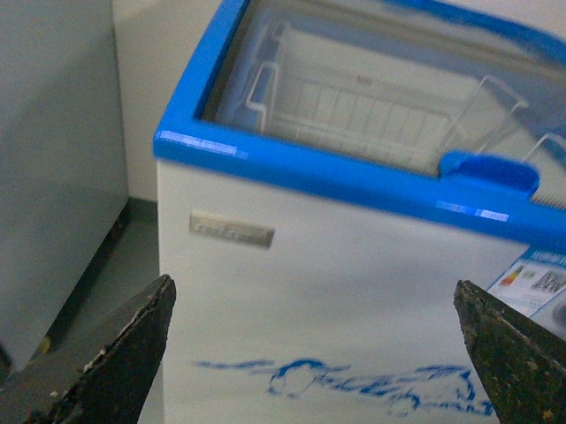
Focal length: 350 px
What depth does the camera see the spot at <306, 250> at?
Looks like 0.306 m.
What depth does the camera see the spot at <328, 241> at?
Looks like 0.297 m.
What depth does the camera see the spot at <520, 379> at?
Looks like 0.076 m.
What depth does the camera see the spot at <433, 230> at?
Looks like 0.281 m.
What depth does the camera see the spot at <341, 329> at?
Looks like 0.378 m.
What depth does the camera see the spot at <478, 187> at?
Looks like 0.281 m.
